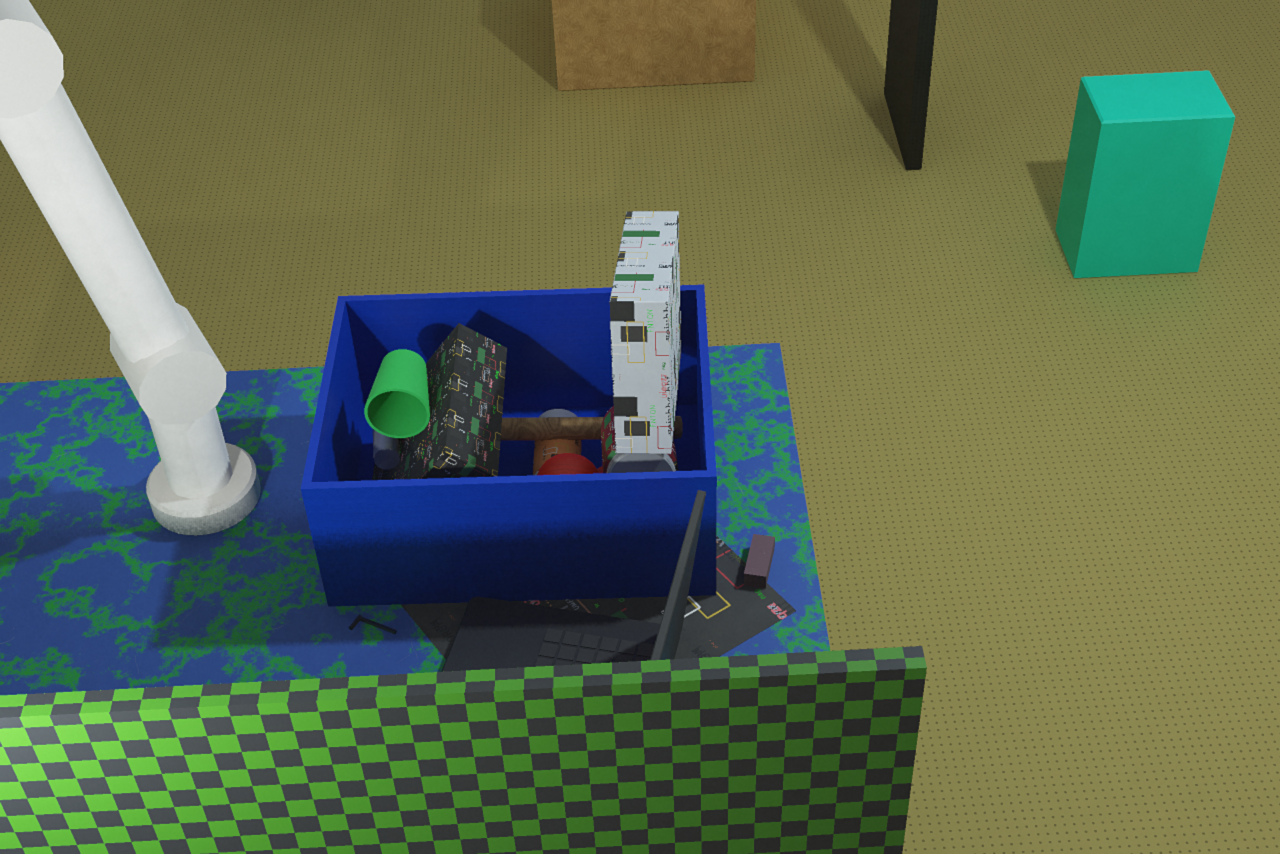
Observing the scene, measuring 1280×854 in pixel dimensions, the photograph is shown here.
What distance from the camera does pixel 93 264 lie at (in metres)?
1.582

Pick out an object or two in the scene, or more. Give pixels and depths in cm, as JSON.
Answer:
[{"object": "cup", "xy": [399, 396], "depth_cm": 178.1}, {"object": "hex key", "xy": [371, 623], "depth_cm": 171.5}]

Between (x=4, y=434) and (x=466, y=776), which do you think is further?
(x=4, y=434)

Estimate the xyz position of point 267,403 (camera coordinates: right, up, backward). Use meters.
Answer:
(-0.436, 0.027, -1.975)

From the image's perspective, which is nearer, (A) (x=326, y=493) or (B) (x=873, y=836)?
(B) (x=873, y=836)

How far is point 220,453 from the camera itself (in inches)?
70.77

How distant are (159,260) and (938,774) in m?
1.832

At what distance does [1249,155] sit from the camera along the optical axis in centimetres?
343.8

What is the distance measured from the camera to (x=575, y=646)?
5.489ft

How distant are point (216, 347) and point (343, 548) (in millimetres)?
1507

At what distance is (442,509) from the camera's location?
1644 mm

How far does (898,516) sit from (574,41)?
143.6 centimetres

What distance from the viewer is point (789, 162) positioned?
136.61 inches

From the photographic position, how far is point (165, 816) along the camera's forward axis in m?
1.271

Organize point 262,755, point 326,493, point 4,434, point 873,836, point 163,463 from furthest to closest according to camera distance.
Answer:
point 4,434
point 163,463
point 326,493
point 873,836
point 262,755

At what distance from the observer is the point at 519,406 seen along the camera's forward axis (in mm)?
1944

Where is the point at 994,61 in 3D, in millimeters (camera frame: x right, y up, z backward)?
(785, 809, -3738)

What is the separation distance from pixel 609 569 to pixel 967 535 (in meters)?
1.120
